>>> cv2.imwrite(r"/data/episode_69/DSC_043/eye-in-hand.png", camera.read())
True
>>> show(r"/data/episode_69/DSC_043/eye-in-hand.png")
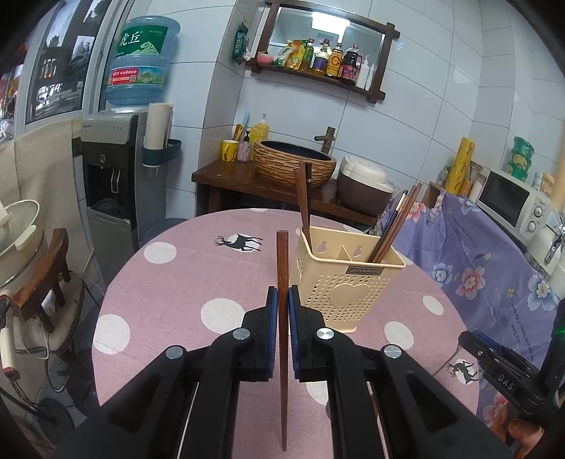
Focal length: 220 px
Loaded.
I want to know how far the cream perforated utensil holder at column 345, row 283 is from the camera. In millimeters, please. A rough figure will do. Roughly 257 mm.
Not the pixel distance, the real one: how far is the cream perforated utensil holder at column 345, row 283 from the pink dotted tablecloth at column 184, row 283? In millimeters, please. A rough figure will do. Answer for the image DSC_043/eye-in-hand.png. Roughly 268 mm.
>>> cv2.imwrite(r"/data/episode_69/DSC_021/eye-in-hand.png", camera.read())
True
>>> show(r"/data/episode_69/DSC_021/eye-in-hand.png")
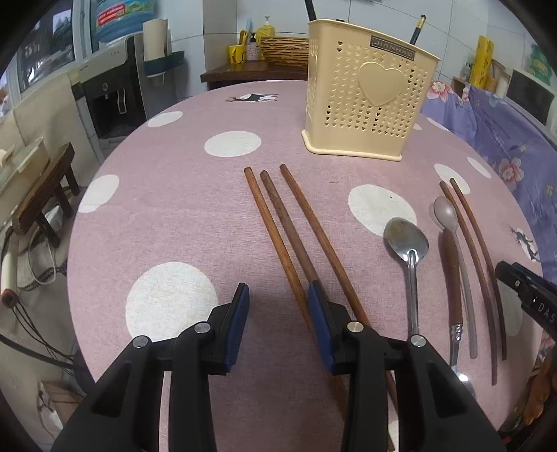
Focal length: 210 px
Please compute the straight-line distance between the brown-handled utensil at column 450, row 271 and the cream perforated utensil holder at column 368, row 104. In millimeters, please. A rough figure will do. Roughly 184 mm.
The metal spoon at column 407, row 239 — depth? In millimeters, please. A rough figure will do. Roughly 147 mm.
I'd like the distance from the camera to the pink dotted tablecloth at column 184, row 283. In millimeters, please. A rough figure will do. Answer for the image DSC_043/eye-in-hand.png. Roughly 348 mm.
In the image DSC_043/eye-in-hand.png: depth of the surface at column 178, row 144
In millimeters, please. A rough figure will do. Roughly 743 mm.
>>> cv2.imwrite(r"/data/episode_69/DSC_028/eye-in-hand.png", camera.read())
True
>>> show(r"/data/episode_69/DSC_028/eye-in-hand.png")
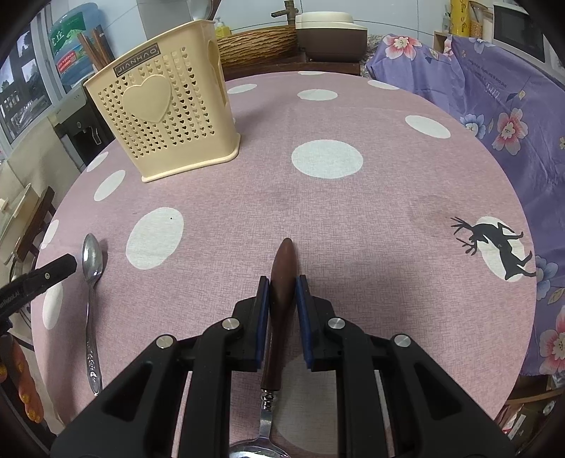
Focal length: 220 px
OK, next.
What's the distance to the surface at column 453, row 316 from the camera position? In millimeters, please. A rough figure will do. Roughly 100 mm.
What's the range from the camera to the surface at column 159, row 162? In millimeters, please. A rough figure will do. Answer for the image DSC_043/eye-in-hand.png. Roughly 666 mm.
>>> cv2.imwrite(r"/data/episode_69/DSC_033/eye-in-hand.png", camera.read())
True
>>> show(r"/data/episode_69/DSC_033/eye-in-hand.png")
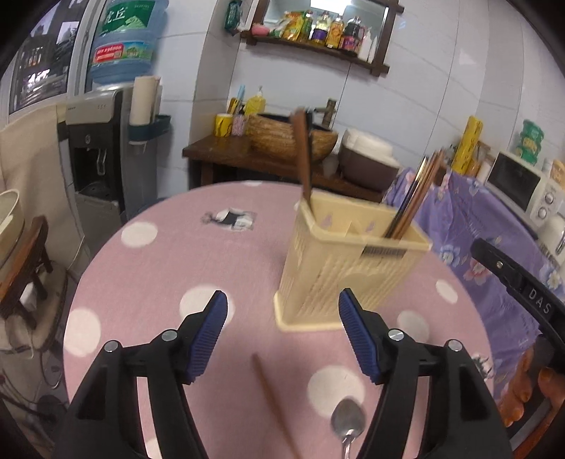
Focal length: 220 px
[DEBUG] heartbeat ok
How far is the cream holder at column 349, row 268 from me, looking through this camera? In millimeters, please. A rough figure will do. Roughly 194 mm.
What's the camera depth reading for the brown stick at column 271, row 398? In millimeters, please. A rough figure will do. Roughly 183 mm.
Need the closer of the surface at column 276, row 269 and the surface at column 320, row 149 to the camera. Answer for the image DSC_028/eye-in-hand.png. The surface at column 276, row 269.
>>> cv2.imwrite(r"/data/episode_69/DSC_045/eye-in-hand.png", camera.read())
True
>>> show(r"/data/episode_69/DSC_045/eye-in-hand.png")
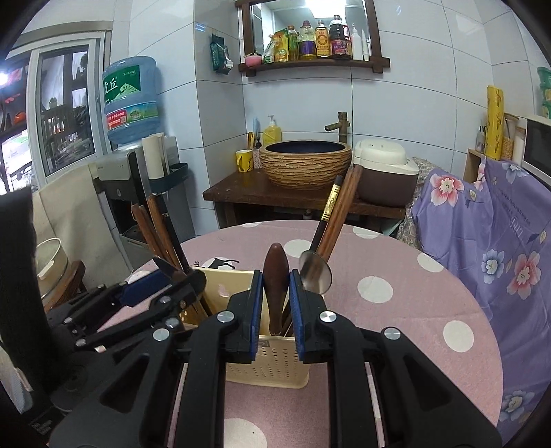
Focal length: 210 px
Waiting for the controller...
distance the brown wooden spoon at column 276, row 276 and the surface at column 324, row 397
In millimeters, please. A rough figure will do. Roughly 216 mm.
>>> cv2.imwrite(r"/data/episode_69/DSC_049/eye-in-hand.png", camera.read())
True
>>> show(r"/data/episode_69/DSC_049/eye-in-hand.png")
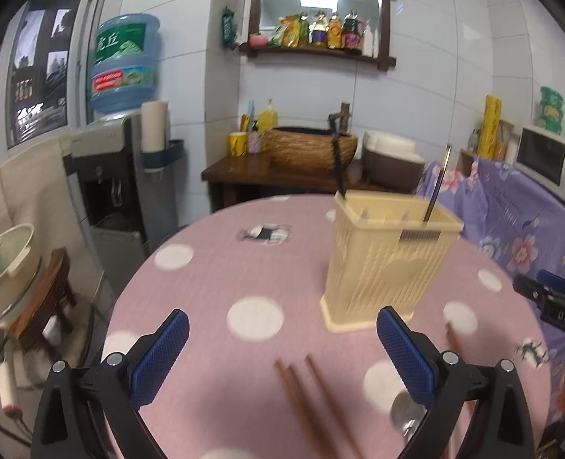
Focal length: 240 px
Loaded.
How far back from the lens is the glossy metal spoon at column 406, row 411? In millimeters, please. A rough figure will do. Roughly 161 mm.
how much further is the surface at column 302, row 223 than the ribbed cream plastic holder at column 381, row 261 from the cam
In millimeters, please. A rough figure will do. Roughly 293 mm.
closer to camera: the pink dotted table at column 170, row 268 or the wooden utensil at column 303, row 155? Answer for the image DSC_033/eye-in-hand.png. The wooden utensil.
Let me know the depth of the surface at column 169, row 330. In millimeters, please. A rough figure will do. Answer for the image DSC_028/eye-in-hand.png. Roughly 122 mm.
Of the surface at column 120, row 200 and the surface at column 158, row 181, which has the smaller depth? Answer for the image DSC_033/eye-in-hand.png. The surface at column 120, row 200.
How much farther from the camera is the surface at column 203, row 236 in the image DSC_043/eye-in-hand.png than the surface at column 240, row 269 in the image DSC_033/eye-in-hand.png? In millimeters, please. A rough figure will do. 149 mm.
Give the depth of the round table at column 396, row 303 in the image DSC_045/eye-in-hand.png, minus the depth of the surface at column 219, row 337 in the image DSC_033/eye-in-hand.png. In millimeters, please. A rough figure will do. 84 mm.
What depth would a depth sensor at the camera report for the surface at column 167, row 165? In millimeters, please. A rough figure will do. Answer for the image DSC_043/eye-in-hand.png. Roughly 874 mm.
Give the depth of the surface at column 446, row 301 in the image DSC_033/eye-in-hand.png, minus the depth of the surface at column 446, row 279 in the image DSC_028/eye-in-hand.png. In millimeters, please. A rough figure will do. 243 mm.
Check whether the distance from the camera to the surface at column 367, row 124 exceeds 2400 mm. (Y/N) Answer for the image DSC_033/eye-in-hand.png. N.
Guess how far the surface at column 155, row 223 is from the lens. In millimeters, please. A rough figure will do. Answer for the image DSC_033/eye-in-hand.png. Roughly 359 mm.
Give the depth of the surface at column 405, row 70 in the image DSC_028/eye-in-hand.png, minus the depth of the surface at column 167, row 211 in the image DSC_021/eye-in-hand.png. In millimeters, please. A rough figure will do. 290 mm.
